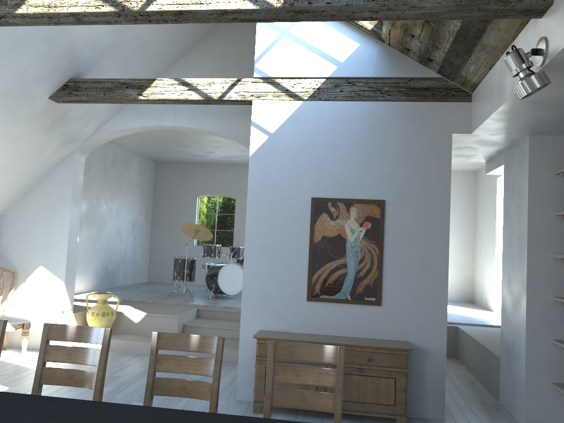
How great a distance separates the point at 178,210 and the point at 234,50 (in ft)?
19.8

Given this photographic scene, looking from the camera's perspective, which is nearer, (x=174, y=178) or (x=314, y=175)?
(x=314, y=175)

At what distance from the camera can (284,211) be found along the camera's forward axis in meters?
5.01

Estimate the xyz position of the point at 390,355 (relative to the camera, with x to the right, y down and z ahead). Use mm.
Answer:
(990, 1311, 4444)

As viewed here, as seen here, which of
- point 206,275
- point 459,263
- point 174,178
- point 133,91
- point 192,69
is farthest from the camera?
point 174,178

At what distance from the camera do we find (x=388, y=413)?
4414mm

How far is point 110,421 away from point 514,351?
13.5 ft

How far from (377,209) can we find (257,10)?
241 centimetres

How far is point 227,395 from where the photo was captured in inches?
200

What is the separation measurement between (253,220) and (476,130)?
2.36 metres

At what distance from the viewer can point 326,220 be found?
4.94m

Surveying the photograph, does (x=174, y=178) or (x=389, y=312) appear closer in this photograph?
(x=389, y=312)

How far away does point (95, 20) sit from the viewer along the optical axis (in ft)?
11.2

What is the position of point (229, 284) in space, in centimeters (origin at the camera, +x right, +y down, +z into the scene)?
(-99, 138, 920)

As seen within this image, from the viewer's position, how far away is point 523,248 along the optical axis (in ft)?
15.6

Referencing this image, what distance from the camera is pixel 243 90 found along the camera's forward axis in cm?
518

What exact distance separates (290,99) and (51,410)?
368cm

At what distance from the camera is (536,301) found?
15.1ft

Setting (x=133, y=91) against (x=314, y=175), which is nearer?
(x=314, y=175)

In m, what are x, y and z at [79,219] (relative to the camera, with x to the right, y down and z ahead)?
(-2.88, 0.11, 6.93)

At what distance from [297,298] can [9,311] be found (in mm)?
4170

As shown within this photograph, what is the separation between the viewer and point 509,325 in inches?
200

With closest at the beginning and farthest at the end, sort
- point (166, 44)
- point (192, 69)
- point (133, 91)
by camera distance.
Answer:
1. point (133, 91)
2. point (166, 44)
3. point (192, 69)
